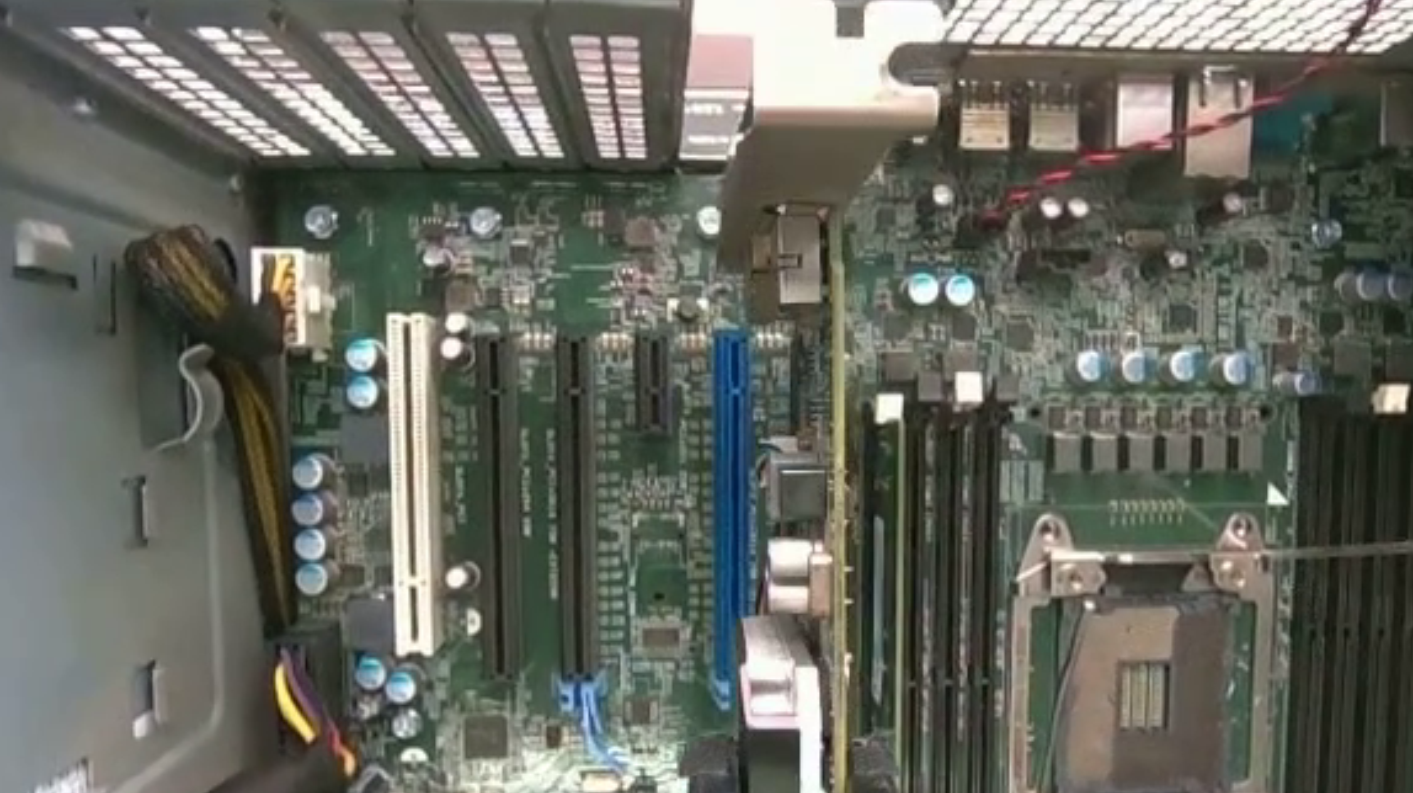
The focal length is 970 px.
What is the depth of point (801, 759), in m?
0.14
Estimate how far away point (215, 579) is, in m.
0.23
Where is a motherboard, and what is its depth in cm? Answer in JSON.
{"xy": [557, 434], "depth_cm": 25.0}
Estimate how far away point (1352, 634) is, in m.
0.27
